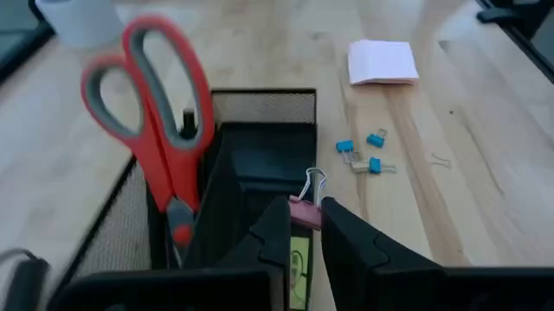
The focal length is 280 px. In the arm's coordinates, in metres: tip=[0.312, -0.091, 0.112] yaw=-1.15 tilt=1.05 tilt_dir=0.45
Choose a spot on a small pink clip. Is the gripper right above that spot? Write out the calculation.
Small pink clip: at (303, 212)
Going straight down, the gripper lands at: (301, 292)
Error right in the picture ≈ -0.001 m
Error up in the picture ≈ -0.005 m (measured in the arm's xy plane; from this camera angle, the point appears above the landing spot)
Picture right, in the arm's axes = (cos(yaw), sin(yaw)) = (cos(-1.15), sin(-1.15)) = (0.408, -0.913)
Picture up, in the arm's axes = (-sin(yaw), cos(yaw)) = (0.913, 0.408)
Move = error right · picture right + error up · picture up = -0.001 · (0.408, -0.913) + (-0.005) · (0.913, 0.408) = (-0.005, -0.001) m
New position = tip + move = (0.312, -0.091) + (-0.005, -0.001) = (0.307, -0.092) m
Distance to move = √((-0.005)² + (-0.001)²) = 0.005 m
Lined up (within 0.02 m)? 0.005 < 0.02, so yes
